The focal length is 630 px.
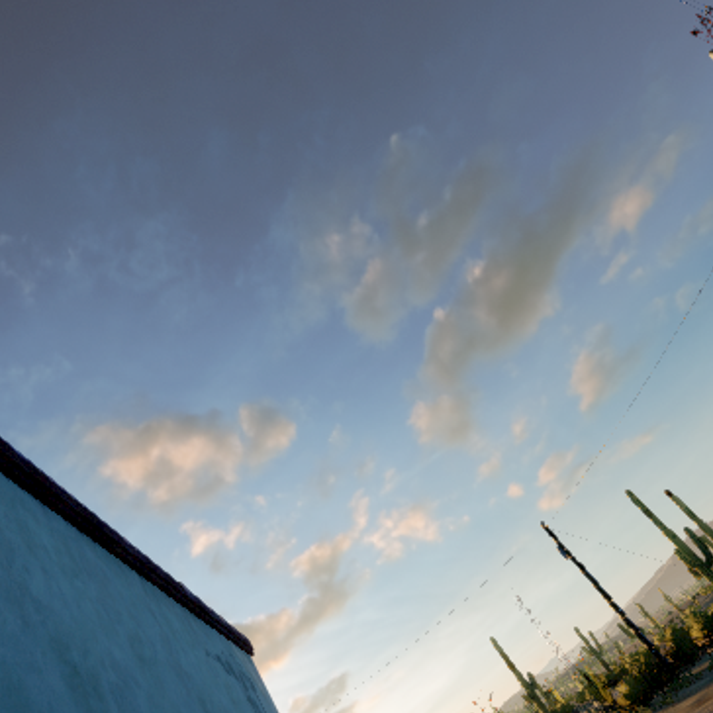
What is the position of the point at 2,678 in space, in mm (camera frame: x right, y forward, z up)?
(-1594, 2573, -1460)

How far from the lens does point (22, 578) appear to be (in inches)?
132

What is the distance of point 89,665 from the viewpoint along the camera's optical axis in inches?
138

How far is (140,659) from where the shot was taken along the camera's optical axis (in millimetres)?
4400

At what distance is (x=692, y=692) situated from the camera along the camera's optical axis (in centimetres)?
2168

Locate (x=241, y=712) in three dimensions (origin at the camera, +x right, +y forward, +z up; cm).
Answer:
(-129, 648, -399)

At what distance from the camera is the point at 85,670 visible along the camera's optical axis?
3.40 m

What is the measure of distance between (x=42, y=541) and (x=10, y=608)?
3.26 feet

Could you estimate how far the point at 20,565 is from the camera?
3442 millimetres

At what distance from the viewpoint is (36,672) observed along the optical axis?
2871mm

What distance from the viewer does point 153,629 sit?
17.0 feet

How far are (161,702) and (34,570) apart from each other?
154 centimetres

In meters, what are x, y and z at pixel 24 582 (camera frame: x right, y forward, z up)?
(-1.91, 3.35, -1.31)

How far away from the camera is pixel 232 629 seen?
842 cm
